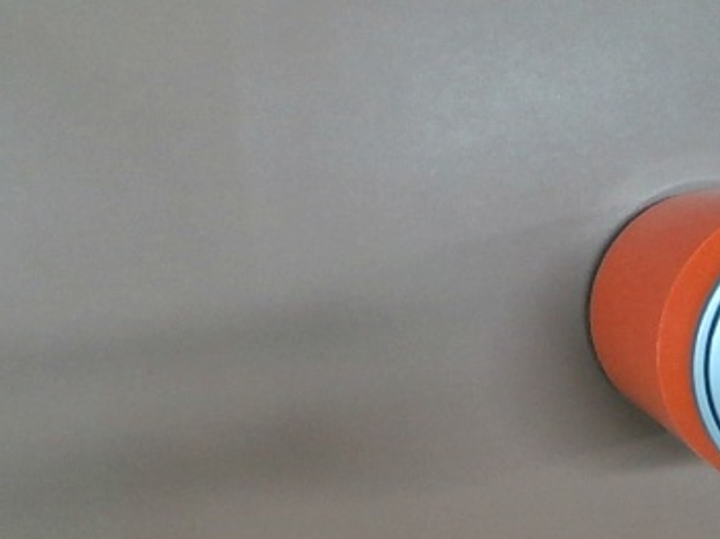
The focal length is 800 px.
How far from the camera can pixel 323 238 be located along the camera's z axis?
62.9 centimetres

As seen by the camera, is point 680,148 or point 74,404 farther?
point 74,404

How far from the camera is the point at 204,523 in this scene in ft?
2.162

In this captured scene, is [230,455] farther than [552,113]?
Yes

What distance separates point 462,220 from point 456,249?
0.023m

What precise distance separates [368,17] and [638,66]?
207mm

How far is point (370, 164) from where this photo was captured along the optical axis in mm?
621

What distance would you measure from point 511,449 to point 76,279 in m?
0.378

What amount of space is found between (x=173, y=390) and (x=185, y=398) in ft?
0.039

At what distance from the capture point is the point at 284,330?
0.638 m

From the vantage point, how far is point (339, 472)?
2.127 ft

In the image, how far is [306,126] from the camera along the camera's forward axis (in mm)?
620

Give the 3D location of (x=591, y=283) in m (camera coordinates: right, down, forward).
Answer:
(0.183, 0.012, 0.623)

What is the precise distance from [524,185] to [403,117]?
0.107 metres

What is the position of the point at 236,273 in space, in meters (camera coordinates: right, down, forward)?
(-0.098, 0.004, 0.635)

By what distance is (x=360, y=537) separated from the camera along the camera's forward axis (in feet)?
2.144

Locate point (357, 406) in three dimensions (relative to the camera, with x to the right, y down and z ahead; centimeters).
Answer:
(-0.2, 11.2, 64.2)

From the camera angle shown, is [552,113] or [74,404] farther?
[74,404]

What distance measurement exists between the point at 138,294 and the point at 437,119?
0.898 feet

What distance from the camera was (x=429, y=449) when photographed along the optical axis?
643mm

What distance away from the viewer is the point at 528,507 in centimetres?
64.4
